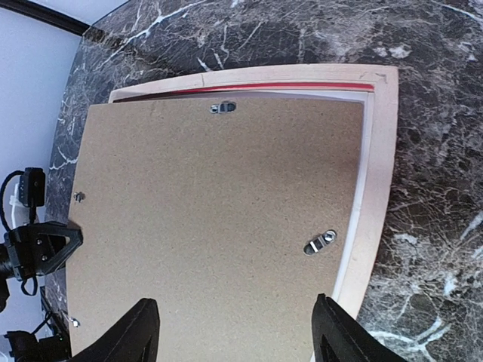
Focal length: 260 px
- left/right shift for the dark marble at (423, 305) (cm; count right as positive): 12
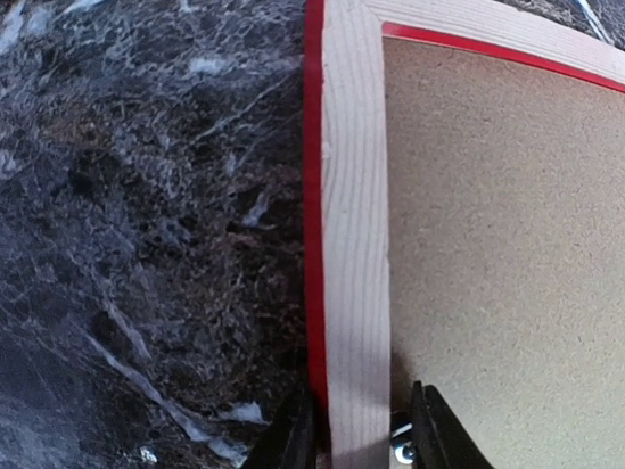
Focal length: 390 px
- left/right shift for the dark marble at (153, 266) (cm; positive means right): -5
